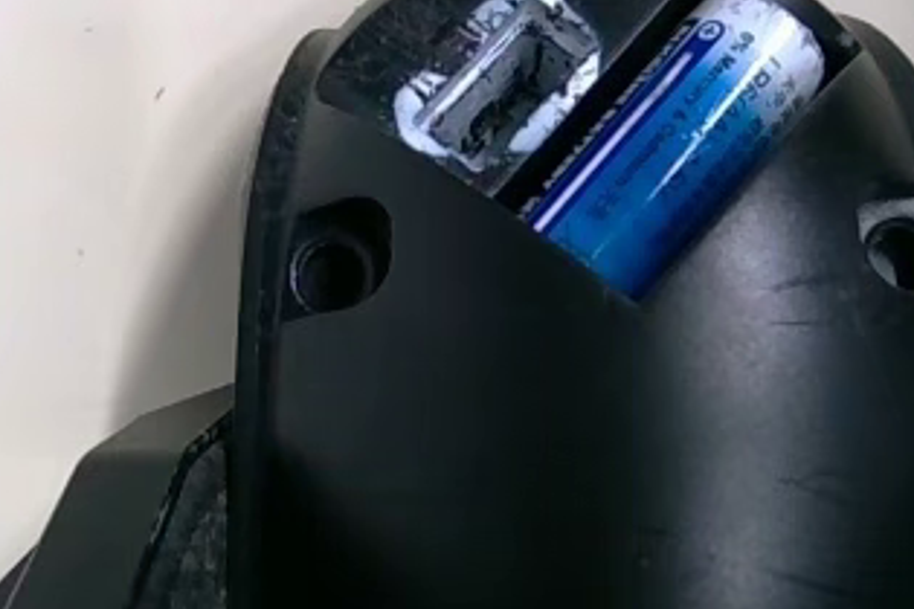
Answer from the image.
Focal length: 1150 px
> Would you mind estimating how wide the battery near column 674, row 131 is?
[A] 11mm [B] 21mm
A
